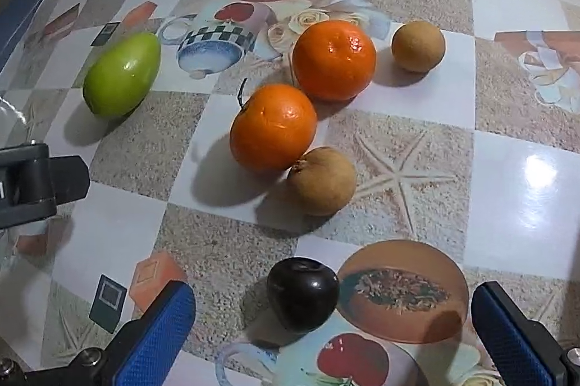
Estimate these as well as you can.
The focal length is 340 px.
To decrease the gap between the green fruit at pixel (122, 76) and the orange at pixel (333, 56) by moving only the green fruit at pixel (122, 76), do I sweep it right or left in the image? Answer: Right.
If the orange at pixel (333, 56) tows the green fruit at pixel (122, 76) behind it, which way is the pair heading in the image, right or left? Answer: Right.
